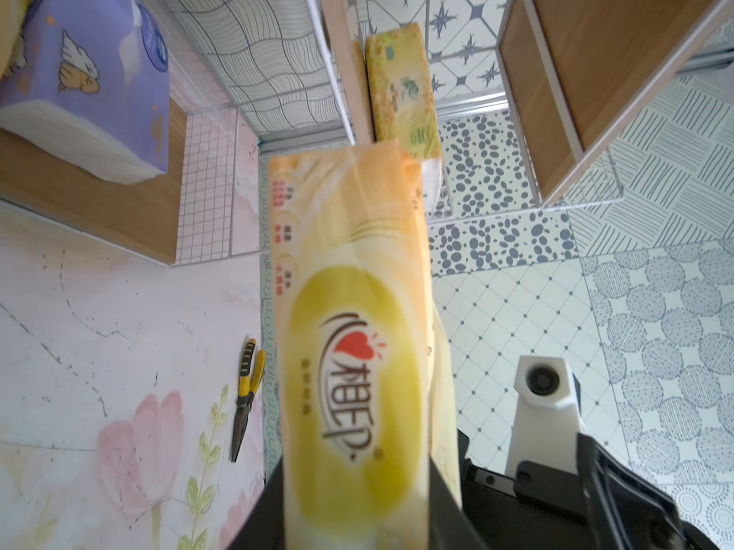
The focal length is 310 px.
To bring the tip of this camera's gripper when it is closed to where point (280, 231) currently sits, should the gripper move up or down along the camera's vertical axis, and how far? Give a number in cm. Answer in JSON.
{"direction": "up", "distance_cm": 5.7}

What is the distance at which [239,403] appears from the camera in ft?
1.509

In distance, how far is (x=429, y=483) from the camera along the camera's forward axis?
0.233ft

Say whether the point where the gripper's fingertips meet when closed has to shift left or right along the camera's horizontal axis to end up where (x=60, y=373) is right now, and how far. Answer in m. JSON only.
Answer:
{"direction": "left", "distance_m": 0.228}

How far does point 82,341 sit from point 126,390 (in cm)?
6.1

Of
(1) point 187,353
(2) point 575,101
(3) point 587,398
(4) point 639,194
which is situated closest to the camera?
(2) point 575,101

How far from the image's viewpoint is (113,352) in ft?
0.884

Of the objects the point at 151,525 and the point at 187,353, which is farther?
the point at 187,353

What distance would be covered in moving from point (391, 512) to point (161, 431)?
0.350 metres

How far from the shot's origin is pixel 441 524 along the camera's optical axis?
0.061 meters

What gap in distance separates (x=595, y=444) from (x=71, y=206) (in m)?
0.359

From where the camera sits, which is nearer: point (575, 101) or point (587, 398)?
point (575, 101)

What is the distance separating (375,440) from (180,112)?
45.4cm

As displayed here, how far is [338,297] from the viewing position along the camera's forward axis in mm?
66

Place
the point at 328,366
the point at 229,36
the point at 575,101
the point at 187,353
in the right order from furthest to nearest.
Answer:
1. the point at 229,36
2. the point at 187,353
3. the point at 575,101
4. the point at 328,366

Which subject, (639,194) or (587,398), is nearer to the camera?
(587,398)

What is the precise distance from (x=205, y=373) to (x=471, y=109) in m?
0.678

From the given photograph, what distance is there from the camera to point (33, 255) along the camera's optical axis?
21.4 centimetres

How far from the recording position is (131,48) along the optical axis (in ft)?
0.743

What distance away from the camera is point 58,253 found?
23.1 centimetres

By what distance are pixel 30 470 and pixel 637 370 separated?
76.4cm

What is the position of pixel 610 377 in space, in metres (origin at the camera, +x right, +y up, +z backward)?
(0.413, -0.163, -0.547)

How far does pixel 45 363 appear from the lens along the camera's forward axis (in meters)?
0.216

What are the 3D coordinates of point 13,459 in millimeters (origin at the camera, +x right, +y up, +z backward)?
(-230, -113, -193)

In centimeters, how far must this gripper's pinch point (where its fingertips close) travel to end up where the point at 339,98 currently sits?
14.6

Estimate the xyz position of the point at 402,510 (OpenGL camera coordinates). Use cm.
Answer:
(0.7, -4.3, -6.2)

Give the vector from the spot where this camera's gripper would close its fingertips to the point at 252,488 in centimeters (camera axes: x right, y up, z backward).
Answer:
(-17.5, -26.1, -38.0)
